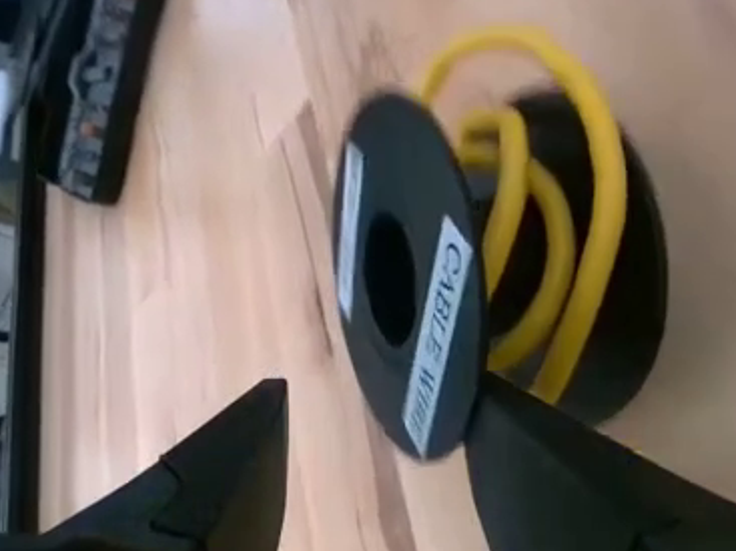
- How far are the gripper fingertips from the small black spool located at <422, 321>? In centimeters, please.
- 1.6 cm
